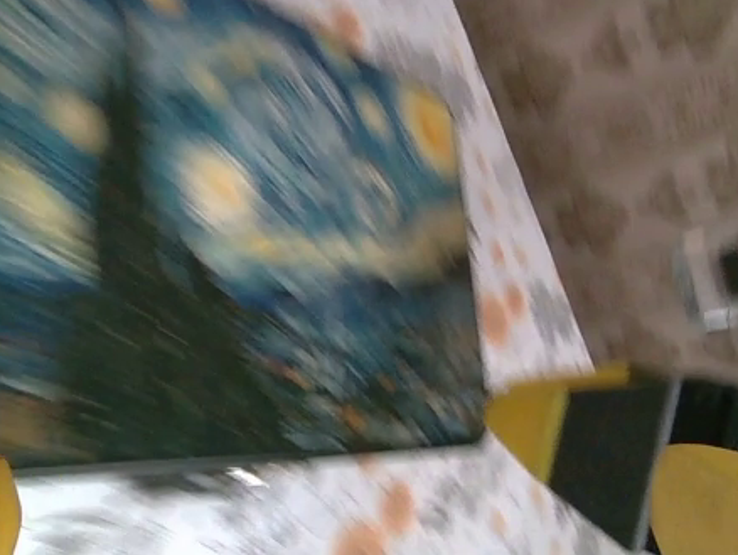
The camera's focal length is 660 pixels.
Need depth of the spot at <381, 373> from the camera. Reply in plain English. That's 0.261 meters.
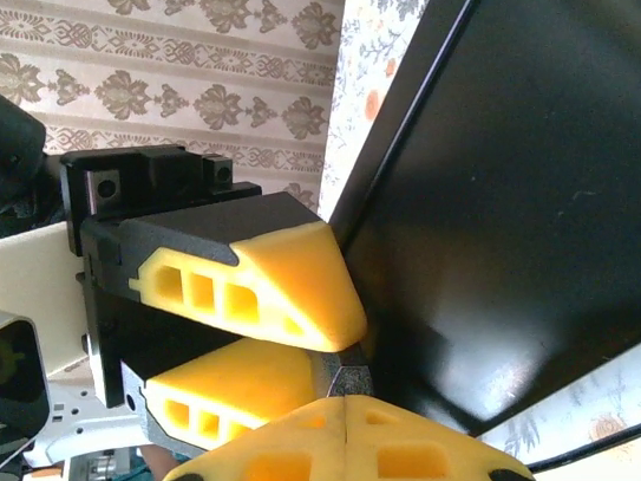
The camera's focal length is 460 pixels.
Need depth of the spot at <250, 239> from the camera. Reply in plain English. That's 0.124 meters.
